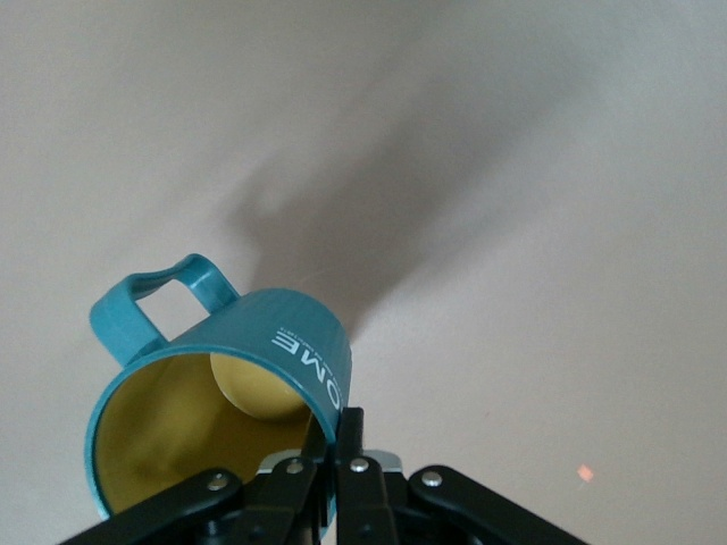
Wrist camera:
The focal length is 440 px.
Depth to the cup at (217, 387), please.
approximately 8.7 in

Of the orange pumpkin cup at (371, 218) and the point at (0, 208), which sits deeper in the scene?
I'd need a view that shows the orange pumpkin cup, and this one doesn't.

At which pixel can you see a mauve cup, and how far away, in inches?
I can't spot any mauve cup.

